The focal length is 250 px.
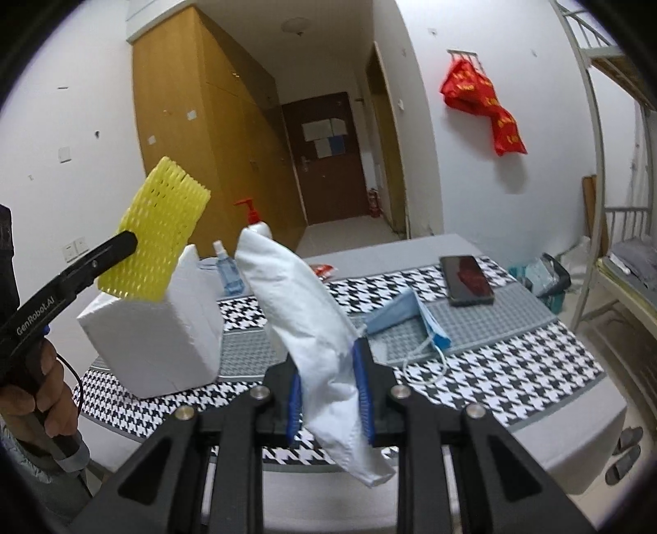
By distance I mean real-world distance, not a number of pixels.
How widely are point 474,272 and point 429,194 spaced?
124.8 cm

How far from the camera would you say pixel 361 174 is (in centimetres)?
367.5

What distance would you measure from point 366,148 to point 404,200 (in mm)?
1398

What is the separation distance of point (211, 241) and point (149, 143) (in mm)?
895

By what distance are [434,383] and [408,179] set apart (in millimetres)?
1942

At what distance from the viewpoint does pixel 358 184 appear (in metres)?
3.755

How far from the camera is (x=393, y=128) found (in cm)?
232.5

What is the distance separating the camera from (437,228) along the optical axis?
1.467 meters

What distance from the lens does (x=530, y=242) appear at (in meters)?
1.327

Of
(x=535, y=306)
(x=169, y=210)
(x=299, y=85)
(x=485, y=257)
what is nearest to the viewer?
(x=169, y=210)

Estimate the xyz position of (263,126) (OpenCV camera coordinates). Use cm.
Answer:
(-71.8, -168.8, 233.5)

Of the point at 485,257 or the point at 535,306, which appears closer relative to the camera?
the point at 535,306

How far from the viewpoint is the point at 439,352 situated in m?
0.272

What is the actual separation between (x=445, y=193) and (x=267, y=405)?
4.792 feet

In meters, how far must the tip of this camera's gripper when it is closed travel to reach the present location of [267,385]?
0.051

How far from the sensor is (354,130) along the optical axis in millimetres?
3359

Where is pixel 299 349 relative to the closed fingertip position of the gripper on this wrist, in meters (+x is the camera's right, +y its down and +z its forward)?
(-0.013, -0.009, -0.031)

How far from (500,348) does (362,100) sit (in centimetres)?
373.3

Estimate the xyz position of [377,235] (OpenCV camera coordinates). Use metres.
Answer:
(0.603, -0.545, 3.039)

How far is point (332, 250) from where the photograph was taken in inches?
112.97

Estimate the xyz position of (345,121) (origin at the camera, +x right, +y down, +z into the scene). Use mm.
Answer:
(257, -2417, 3295)

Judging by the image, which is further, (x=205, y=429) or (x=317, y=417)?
(x=317, y=417)

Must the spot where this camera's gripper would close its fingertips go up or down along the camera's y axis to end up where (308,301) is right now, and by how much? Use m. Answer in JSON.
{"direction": "up", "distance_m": 0.027}

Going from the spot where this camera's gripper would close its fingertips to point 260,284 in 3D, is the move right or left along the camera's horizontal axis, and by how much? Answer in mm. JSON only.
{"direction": "left", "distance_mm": 32}

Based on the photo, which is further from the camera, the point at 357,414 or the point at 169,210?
the point at 169,210

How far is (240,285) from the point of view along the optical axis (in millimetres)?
563

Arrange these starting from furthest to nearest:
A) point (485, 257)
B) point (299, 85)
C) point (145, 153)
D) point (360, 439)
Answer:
point (299, 85)
point (145, 153)
point (485, 257)
point (360, 439)
